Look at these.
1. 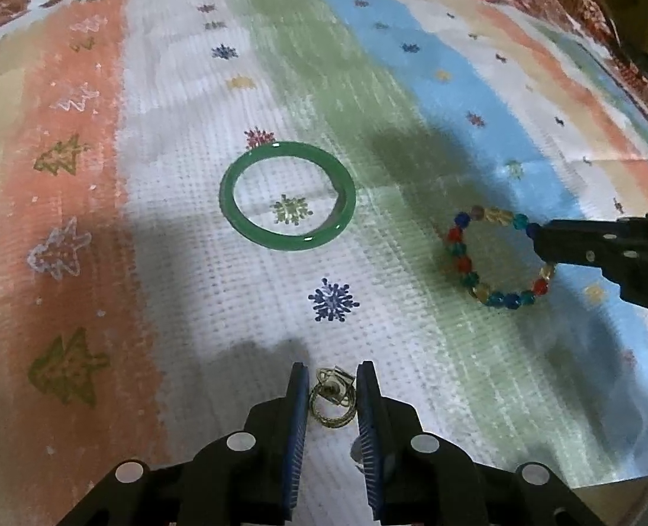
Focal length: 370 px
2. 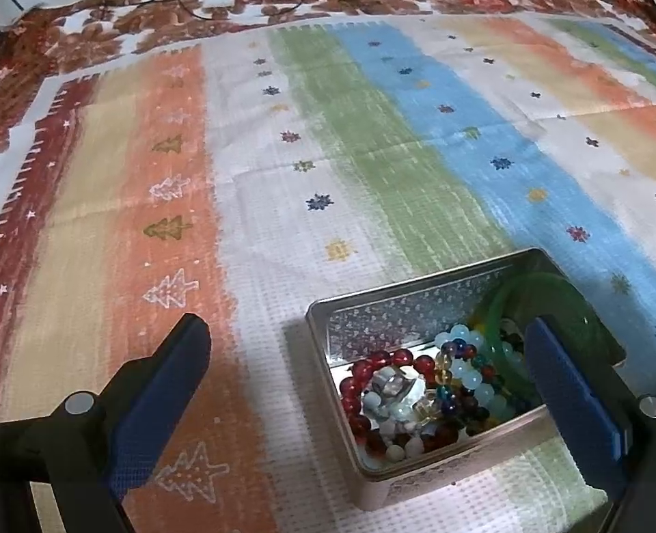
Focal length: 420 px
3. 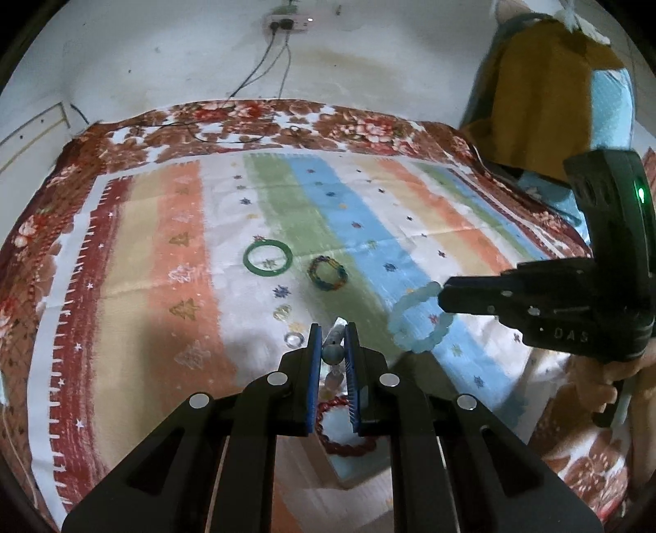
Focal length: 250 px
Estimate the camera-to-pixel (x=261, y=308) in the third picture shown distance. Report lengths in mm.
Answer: 310
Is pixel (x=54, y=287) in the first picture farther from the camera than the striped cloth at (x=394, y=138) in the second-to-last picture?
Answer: no
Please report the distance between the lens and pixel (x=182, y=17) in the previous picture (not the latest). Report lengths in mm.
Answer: 723
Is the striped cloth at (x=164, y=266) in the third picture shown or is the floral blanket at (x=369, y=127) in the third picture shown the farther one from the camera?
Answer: floral blanket
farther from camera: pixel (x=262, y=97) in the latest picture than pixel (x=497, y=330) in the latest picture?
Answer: yes
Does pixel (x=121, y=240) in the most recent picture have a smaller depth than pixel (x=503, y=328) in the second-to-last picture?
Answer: no
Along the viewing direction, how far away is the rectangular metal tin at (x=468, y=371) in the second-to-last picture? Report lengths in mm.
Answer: 233
